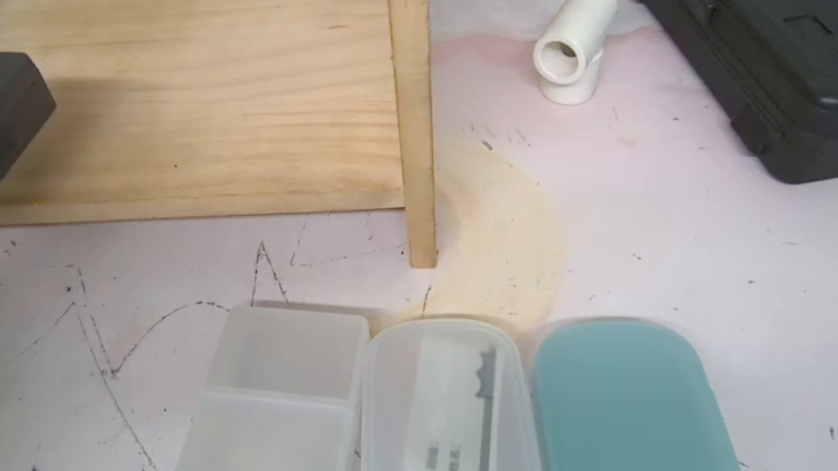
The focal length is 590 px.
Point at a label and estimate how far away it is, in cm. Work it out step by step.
Position in the image: (451, 422)
Edge pixels: (410, 420), (498, 427)
Apparent size = sqrt((498 - 410)^2 + (427 - 420)^2) = 88 px
Physical size: about 3.8 cm
Distance from the camera = focal length * physical size / apparent size = 590 * 3.8 / 88 = 25.5 cm
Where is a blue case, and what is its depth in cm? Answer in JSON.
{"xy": [632, 433], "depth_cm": 25.0}
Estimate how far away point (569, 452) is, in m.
0.25
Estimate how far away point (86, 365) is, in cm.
30.9
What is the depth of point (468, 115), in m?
0.40
